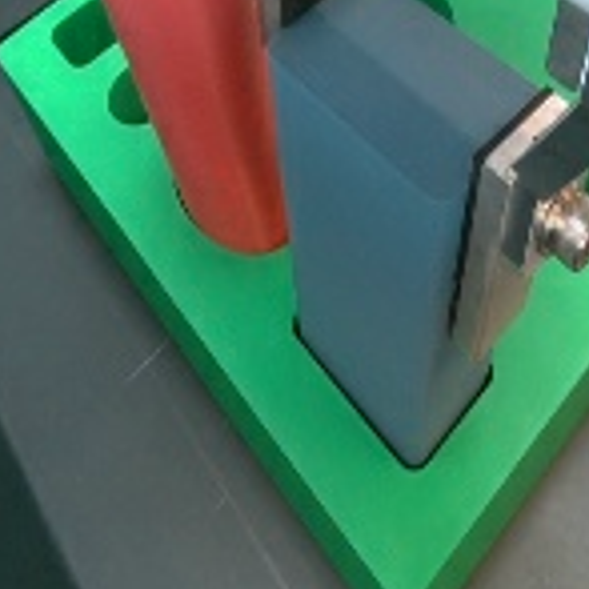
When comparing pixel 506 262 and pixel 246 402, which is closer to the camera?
pixel 506 262

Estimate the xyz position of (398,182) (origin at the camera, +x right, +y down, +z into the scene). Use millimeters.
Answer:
(19, -15, 112)

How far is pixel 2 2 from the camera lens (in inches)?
13.63

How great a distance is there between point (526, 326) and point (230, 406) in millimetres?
97

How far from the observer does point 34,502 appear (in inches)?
9.06

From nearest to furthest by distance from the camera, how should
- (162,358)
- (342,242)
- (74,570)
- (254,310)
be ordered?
1. (342,242)
2. (254,310)
3. (74,570)
4. (162,358)

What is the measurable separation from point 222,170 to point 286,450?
0.062 meters

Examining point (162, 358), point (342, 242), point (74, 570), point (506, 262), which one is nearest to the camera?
point (506, 262)

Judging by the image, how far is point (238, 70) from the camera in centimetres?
16.4

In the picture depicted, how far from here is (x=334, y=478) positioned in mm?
166

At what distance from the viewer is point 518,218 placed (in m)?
0.104

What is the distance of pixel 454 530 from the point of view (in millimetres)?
154

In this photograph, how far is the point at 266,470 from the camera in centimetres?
21.8

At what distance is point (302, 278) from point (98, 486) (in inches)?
4.46

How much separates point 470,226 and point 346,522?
2.92 inches

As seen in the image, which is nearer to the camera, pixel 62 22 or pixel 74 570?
pixel 74 570

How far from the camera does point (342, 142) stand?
0.122m

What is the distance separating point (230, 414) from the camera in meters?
0.219

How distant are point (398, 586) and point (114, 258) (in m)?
0.174

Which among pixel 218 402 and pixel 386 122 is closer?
pixel 386 122

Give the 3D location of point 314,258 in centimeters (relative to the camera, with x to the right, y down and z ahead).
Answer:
(0.5, -0.6, 15.2)

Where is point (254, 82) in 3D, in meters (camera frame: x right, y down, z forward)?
(-0.010, -0.041, 0.168)

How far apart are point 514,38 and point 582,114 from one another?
0.141 m
